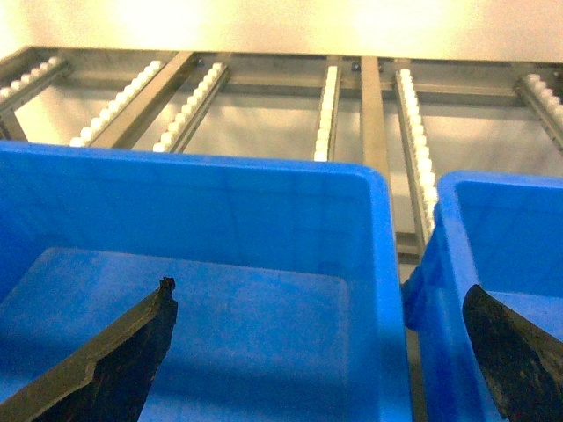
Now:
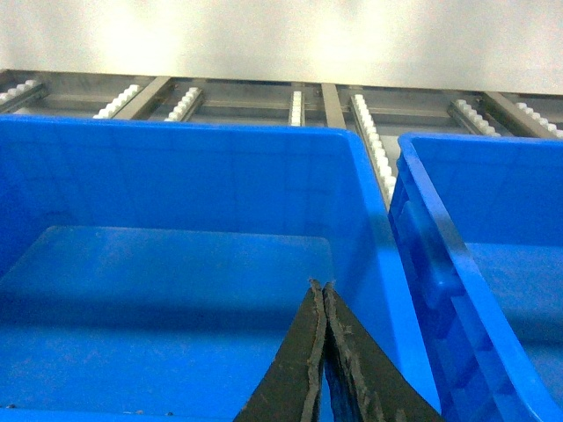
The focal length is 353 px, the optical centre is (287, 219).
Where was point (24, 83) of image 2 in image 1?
[47, 62]
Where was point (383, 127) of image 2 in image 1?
[432, 106]
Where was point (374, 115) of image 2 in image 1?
[421, 94]
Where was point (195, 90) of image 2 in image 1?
[219, 66]
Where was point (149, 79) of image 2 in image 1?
[171, 54]
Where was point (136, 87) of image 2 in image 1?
[158, 63]
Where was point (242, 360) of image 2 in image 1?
out of view
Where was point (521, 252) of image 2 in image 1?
out of view
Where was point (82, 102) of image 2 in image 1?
[105, 80]
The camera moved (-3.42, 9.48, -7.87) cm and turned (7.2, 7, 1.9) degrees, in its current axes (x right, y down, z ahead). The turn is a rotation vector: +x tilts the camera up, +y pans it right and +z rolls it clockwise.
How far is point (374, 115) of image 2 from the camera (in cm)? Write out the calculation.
In image 1: (421, 94)
Lens distortion: small
With the camera's turn undone = (421, 94) rotated by (-7.2, -7, -1.9) degrees = (367, 142)
Parallax in y = 142 - 115 = 27 px
Pixels from centre = 142 - 219 = -77 px
Depth = (focal length * move down - pixels from centre * move ahead) / parallax = (353 * 9.48 - (-77) * (-7.87)) / 27 = (3346.44 - 605.99) / 27 = 2740.45 / 27 = 101.5 cm
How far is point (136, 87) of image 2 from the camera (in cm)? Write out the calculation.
In image 1: (158, 63)
Lens distortion: small
With the camera's turn undone = (158, 63) rotated by (-7.2, -7, -1.9) degrees = (109, 112)
Parallax in x = 109 - 136 = -27 px
Pixels from centre = 109 - 287 = -178 px
Depth = (focal length * move right - pixels from centre * move ahead) / parallax = (353 * (-3.42) - (-178) * (-7.87)) / (-27) = (-1207.26 - 1400.86) / (-27) = -2608.12 / (-27) = 96.6 cm
